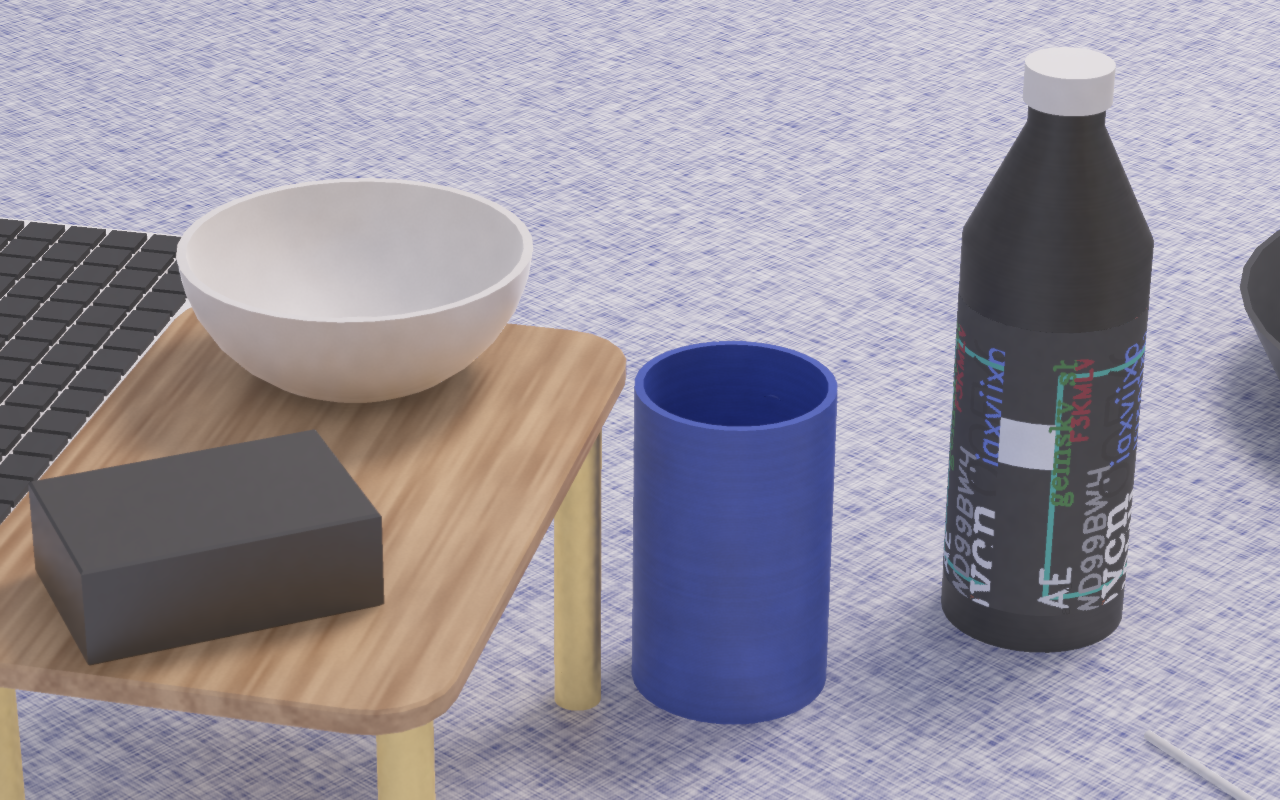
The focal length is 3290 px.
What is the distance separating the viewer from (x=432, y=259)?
1092mm

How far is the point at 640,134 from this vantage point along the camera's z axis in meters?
1.590

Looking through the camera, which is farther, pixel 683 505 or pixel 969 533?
pixel 969 533

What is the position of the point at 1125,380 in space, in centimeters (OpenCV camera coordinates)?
(16.5, -0.7, 112.1)

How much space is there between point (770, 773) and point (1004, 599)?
0.390 feet

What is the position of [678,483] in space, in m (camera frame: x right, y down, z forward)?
(0.013, 0.027, 1.079)

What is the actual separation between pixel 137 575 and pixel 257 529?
0.036 m

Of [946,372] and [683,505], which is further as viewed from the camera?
[946,372]

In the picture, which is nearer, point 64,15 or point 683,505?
point 683,505

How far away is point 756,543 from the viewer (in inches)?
42.65

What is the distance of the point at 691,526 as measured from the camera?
3.554ft

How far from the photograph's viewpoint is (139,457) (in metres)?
1.009

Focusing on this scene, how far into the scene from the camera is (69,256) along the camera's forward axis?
1413 millimetres

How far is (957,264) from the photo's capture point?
1456mm

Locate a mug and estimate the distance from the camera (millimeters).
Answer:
[732, 530], 1080 millimeters

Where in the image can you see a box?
(205, 545)

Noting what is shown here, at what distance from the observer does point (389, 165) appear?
1552 millimetres

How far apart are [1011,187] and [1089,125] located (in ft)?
0.109

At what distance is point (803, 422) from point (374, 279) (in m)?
0.151
